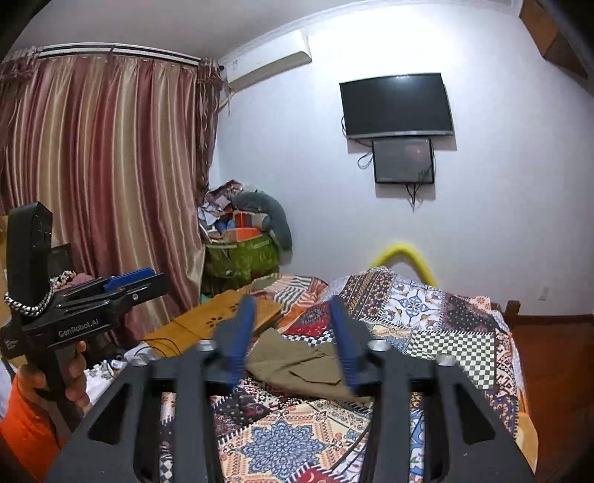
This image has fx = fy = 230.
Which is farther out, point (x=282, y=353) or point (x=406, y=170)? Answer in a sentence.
Point (x=406, y=170) is further away.
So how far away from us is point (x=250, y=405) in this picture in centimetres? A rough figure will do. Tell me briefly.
About 40 centimetres.
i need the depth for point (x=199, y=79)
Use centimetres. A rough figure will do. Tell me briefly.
Approximately 168 centimetres.
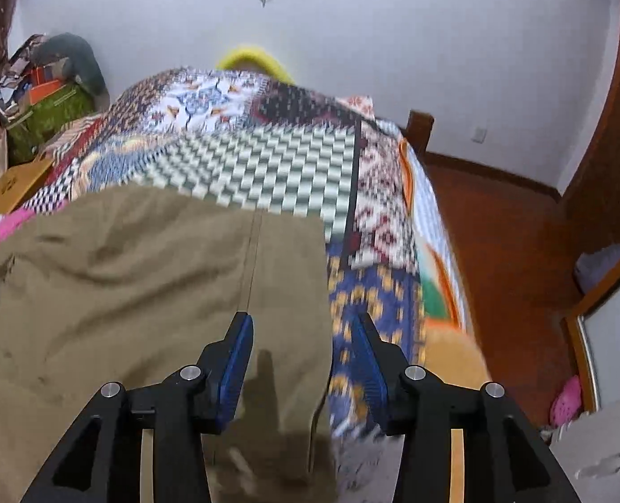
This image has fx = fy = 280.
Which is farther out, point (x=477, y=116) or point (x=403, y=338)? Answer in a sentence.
Point (x=477, y=116) is further away.
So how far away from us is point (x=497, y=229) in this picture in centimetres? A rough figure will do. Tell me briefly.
About 115 centimetres.
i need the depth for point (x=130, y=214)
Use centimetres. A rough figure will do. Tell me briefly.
Approximately 21 centimetres.
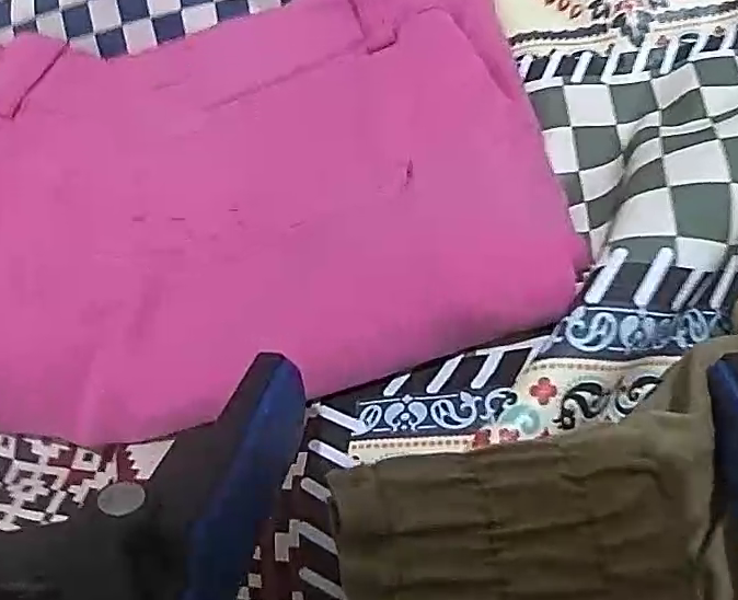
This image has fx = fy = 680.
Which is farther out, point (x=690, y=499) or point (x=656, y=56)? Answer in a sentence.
Point (x=656, y=56) is further away.
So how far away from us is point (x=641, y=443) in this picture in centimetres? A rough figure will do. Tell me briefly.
About 10 centimetres.
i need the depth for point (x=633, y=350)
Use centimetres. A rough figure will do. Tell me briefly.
Approximately 13 centimetres.
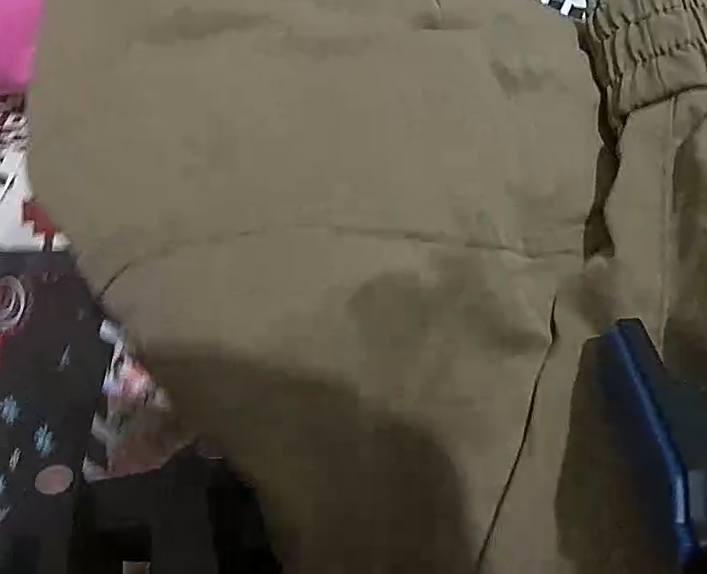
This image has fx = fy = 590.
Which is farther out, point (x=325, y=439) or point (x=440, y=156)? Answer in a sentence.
Point (x=440, y=156) is further away.
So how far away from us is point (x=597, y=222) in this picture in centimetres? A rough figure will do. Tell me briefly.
About 12 centimetres.
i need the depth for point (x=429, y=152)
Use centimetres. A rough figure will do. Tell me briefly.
Approximately 11 centimetres.
